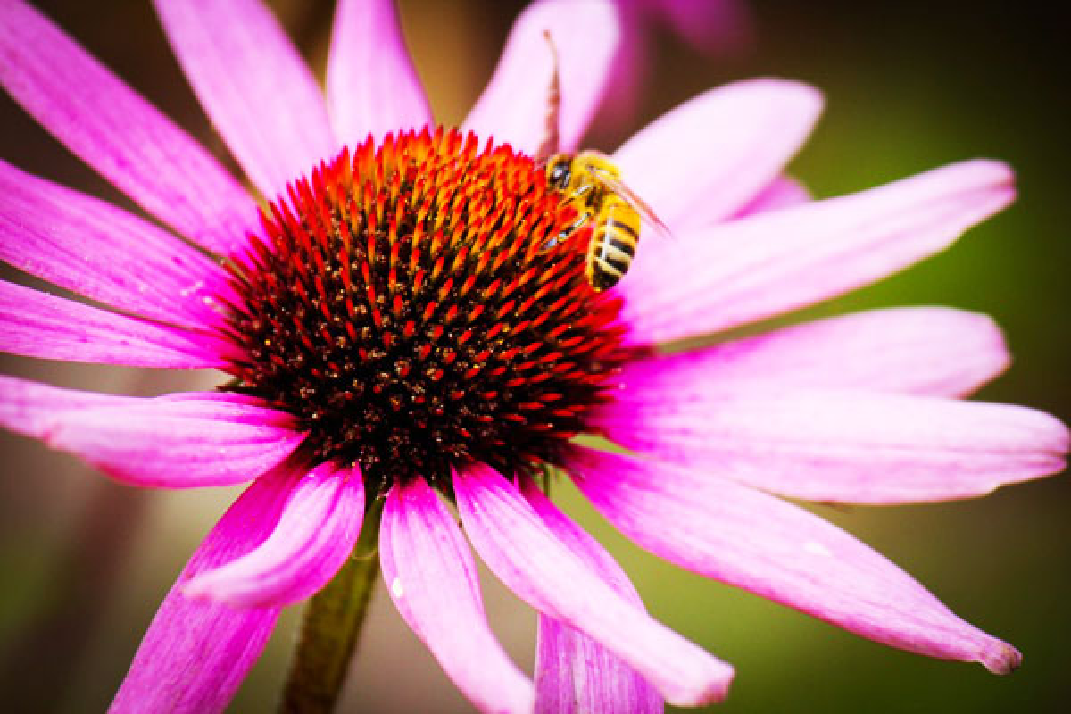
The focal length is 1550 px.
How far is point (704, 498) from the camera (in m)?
0.13
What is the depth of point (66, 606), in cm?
16.7
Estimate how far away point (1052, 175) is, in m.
0.19
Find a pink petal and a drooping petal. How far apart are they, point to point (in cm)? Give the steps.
Pink petal: pixel (841, 440), depth ≈ 13.0 cm
Drooping petal: pixel (777, 556), depth ≈ 12.0 cm
Offset across the image ≈ 1.1 cm
Depth offset = 13.0 - 12.0 = 1.0 cm
Straight-line distance = √(offset across the image² + depth offset²) = √(1.1² + 1.0²) = 1.5 cm
